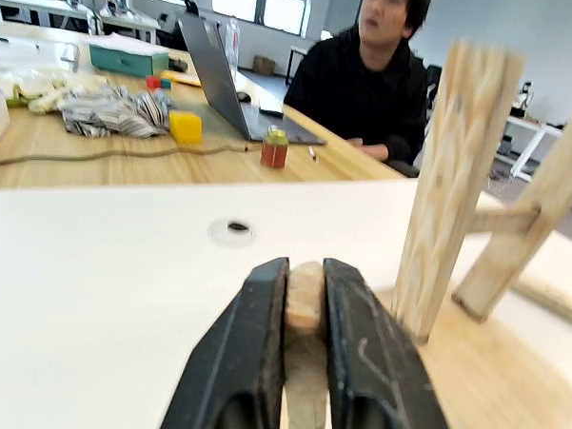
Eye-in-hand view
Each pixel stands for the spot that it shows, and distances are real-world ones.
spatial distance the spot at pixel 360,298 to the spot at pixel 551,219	29.0 centimetres.
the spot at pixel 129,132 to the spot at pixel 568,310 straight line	79.0 centimetres.
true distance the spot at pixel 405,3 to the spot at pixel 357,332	115.9 centimetres.
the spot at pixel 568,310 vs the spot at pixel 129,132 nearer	The spot at pixel 568,310.
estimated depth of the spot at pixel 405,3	93.0 centimetres.
